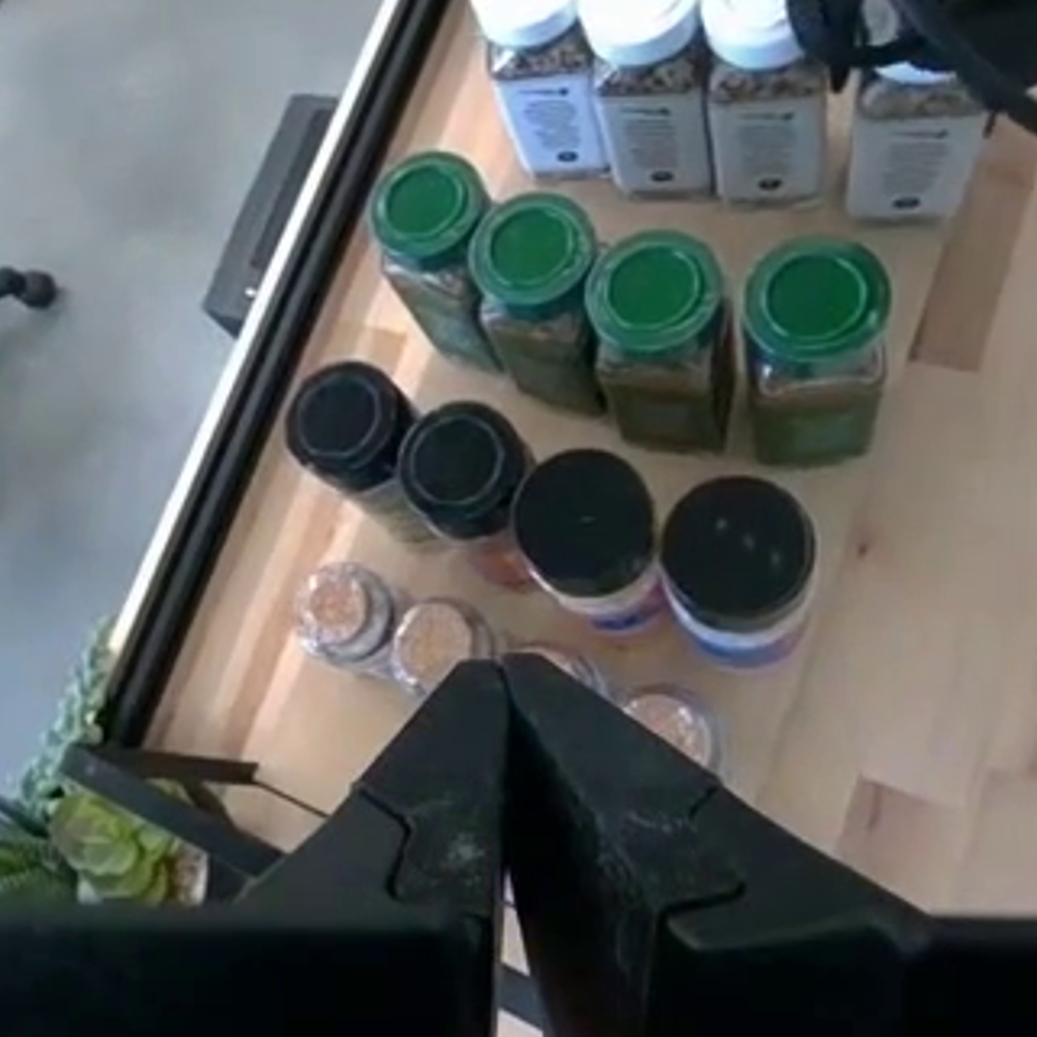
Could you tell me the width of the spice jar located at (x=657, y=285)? The spice jar located at (x=657, y=285): about 4.2 centimeters.
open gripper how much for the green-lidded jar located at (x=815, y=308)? Approximately 4.1 centimeters.
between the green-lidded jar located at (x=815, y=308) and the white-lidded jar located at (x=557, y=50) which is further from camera the white-lidded jar
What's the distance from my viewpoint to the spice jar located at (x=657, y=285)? About 34.4 centimeters from the camera.
